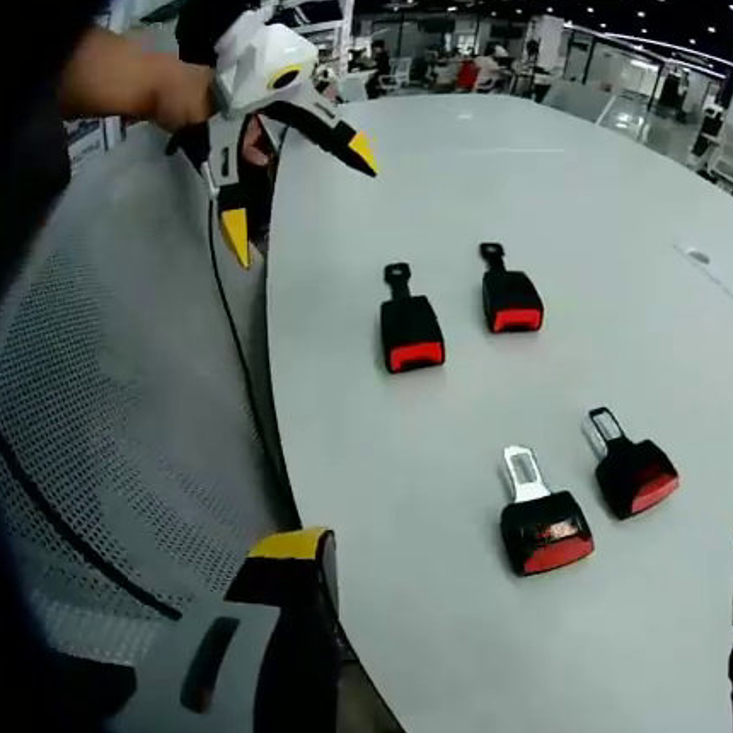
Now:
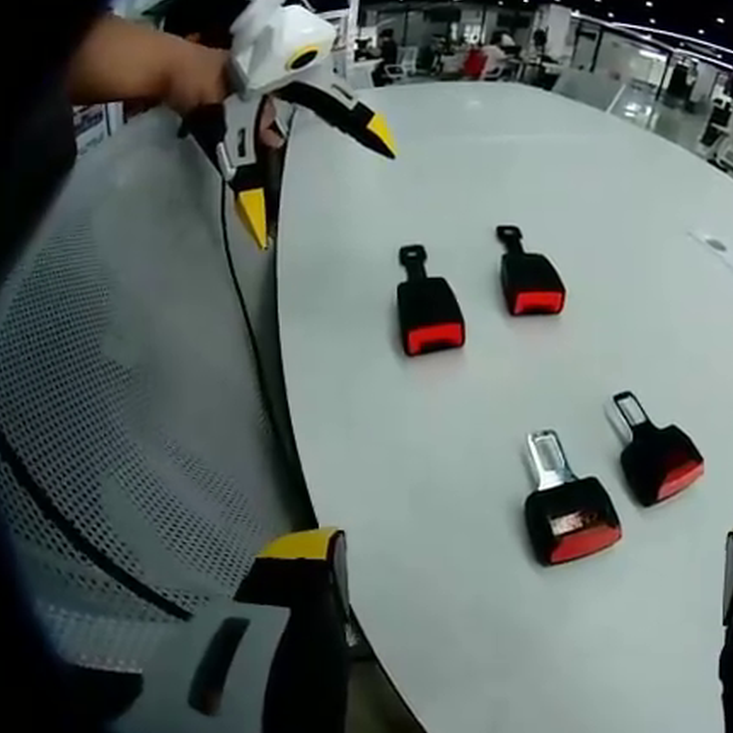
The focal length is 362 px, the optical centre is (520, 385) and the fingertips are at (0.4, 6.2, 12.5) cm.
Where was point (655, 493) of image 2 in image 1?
[629, 506]
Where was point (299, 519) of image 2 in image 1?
[287, 531]
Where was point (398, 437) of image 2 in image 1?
[379, 453]
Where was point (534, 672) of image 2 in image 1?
[512, 685]
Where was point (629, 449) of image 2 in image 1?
[604, 463]
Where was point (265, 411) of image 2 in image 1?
[255, 429]
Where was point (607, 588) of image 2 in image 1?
[583, 601]
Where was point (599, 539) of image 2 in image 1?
[571, 551]
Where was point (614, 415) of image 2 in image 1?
[590, 430]
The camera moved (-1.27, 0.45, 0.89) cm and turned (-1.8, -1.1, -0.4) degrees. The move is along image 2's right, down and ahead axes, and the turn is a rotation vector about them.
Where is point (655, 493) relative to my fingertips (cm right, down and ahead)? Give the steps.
In image 1: (629, 506)
Lens distortion: too large to triangulate
Depth by eye ≈ 25.0 cm
Right of the camera ≈ 10.1 cm
Down from the camera ≈ 8.1 cm
Offset = (right, down, depth) − fingertips = (10.1, 8.1, 25.0) − (0.4, 6.2, 12.5) = (9.7, 1.9, 12.5) cm
Would closing now pinch that exact spot? no
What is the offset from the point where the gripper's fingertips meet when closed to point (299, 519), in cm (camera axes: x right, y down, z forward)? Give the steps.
In image 1: (287, 531)
Lens distortion: too large to triangulate
Depth by eye ≈ 21.3 cm
Right of the camera ≈ -16.0 cm
Down from the camera ≈ 9.6 cm
Offset = (right, down, depth) − fingertips = (-16.0, 9.6, 21.3) − (0.4, 6.2, 12.5) = (-16.4, 3.4, 8.8) cm
Would closing now pinch that exact spot? no
